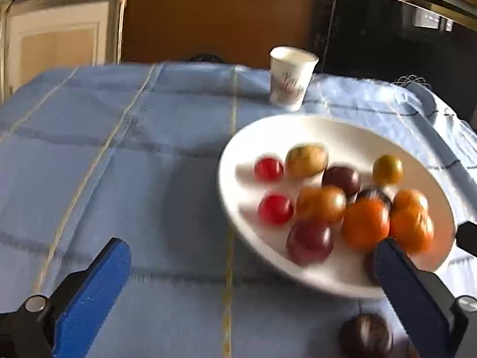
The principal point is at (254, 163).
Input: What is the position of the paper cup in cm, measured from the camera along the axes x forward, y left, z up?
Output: [42.6, -6.1, 13.5]
